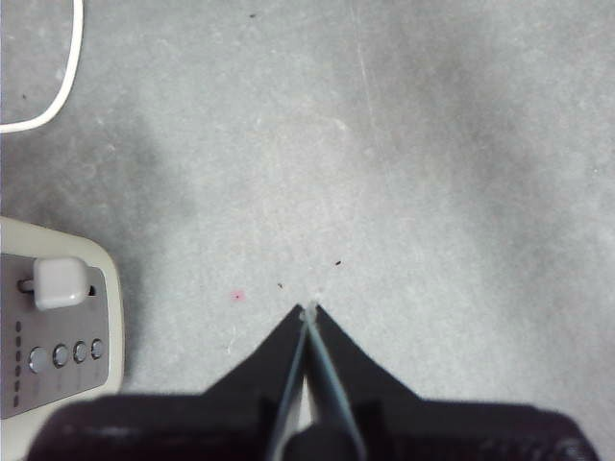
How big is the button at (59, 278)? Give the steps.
True size ≈ 2.7 cm
Endpoints: (59, 257), (59, 307)
Size in the image = 307 - 257 = 50 px
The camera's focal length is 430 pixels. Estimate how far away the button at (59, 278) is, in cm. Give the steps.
Distance = focal length × true size / size in the image = 430 × 2.7 / 50 = 23.2 cm
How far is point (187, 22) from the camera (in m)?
0.41
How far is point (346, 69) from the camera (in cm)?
39.3
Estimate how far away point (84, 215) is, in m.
0.38
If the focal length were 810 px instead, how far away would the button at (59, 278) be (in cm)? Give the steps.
Distance = focal length × true size / size in the image = 810 × 2.7 / 50 = 43.7 cm
